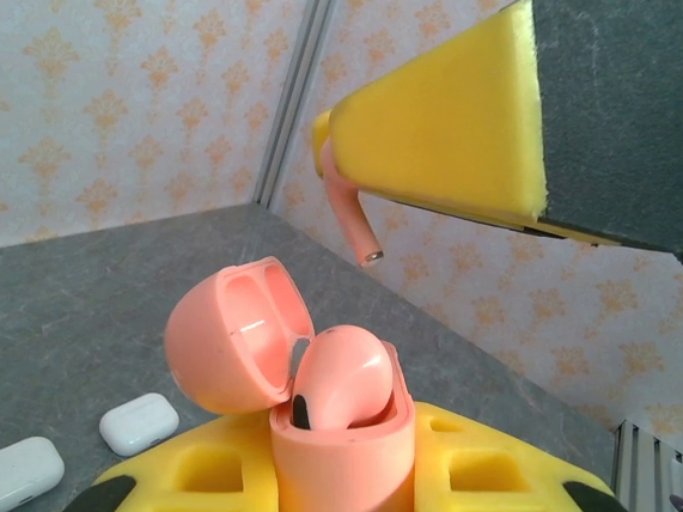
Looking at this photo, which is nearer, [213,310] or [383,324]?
[213,310]

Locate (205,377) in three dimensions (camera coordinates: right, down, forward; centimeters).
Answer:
(-1.8, 1.6, 6.2)

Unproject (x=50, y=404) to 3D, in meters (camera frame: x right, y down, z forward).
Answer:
(-0.250, 0.128, 0.401)

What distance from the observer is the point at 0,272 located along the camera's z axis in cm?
51.7

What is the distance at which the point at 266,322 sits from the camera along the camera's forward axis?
8.4cm

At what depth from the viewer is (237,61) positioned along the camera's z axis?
73.6 centimetres

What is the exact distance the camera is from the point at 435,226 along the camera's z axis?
783 mm

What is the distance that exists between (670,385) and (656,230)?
2.349 ft

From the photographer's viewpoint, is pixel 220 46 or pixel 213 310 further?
pixel 220 46

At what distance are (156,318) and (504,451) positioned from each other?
1.734 ft

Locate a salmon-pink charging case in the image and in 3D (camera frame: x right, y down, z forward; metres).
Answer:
(336,462), at (-0.001, 0.026, 0.059)

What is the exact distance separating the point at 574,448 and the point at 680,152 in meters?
0.620

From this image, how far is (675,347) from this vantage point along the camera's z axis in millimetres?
634

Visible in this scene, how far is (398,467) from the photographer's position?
6.2 centimetres

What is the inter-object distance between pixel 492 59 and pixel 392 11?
0.758 metres

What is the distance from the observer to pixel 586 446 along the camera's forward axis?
603 millimetres

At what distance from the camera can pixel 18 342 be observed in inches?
17.50

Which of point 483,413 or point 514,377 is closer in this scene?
point 483,413
